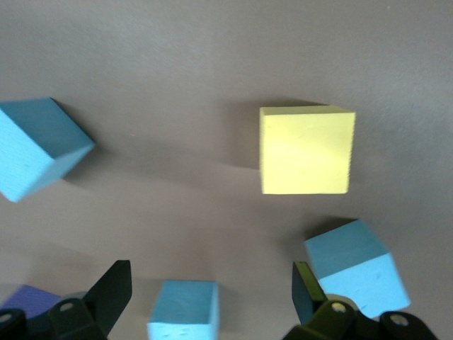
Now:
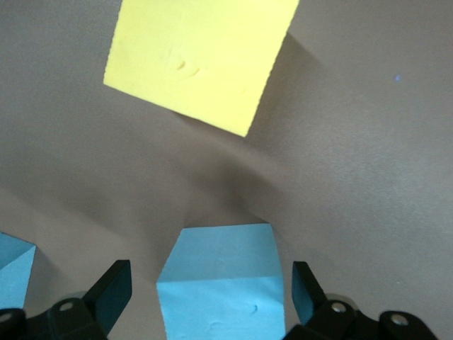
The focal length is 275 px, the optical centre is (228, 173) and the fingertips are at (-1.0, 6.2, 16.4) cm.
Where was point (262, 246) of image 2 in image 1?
[364, 235]
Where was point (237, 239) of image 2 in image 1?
[346, 237]
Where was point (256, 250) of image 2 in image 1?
[363, 240]
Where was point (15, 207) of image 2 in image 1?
[197, 264]
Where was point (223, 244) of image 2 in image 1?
[341, 243]
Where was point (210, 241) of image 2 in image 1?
[330, 243]
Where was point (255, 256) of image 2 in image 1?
[365, 244]
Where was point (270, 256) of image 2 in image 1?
[374, 241]
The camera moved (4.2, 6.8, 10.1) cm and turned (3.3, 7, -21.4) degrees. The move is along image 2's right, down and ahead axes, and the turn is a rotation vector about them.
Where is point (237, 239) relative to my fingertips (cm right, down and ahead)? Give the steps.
In image 1: (346, 237)
Lens distortion: small
With the camera's turn undone = (346, 237) rotated by (-3.3, -7, 21.4) degrees = (277, 283)
Parallax in y = 283 − 239 = 44 px
Pixels from centre = 283 − 173 = 110 px
Depth = (focal length × move down − pixels from centre × move ahead) ÷ parallax = (275 × 6.8 − 110 × 10.1) ÷ 44 = (1870 − 1111) ÷ 44 = 759 ÷ 44 = 17.2 cm
Right of the camera = (x − centre x) × depth ÷ focal length = (237 − 228) × 17.2 ÷ 275 = 0.6 cm
Down from the camera = (y − centre y) × depth ÷ focal length = (239 − 173) × 17.2 ÷ 275 = 4.1 cm
From the fingertips = (right, down, depth) − fingertips = (0.6, 4.1, 17.2) − (-1.0, 6.2, 16.4) = (1.6, -2.1, 0.8) cm
Would closing now pinch that exact spot? no
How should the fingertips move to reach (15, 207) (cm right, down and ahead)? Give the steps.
In image 1: (197, 264)
Lens distortion: small
With the camera's turn undone = (197, 264) rotated by (-3.3, -7, 21.4) degrees = (126, 260)
Parallax in x = 126 − 15 = 111 px
Pixels from centre = 126 − 228 = -102 px
Depth = (focal length × move right − pixels from centre × move ahead) ÷ parallax = (275 × 4.2 − (-102) × 10.1) ÷ 111 = (1155 − (-1030.2)) ÷ 111 = 2185.2 ÷ 111 = 19.7 cm
Right of the camera ≈ -15.5 cm
Down from the camera ≈ 2.5 cm
From the fingertips = (right, down, depth) − fingertips = (-15.5, 2.5, 19.7) − (-1.0, 6.2, 16.4) = (-14.5, -3.7, 3.3) cm
Would closing now pinch that exact spot? no
